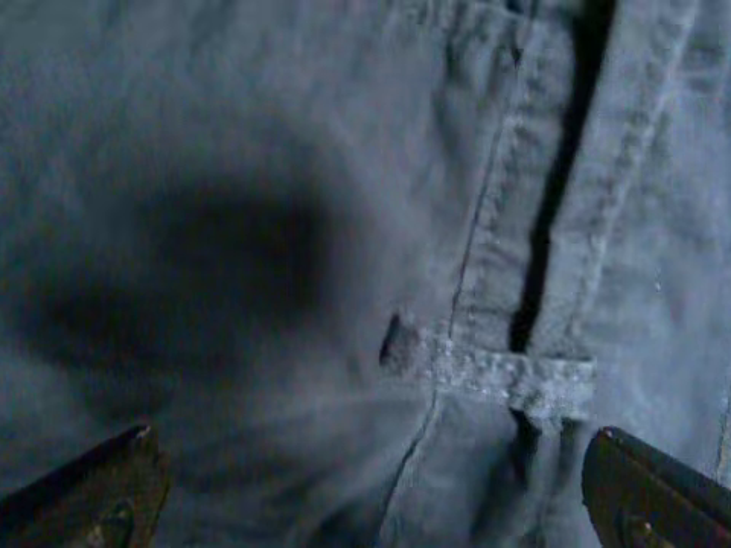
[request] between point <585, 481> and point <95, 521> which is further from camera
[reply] point <585, 481>
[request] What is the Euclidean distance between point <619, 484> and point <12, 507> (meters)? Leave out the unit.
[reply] 0.090
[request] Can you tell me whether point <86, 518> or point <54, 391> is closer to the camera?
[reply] point <86, 518>
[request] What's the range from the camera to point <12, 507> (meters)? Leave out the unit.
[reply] 0.063
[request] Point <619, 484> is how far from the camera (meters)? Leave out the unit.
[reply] 0.082
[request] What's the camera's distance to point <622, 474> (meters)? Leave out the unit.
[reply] 0.081
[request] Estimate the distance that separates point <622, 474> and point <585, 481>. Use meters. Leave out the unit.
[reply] 0.016
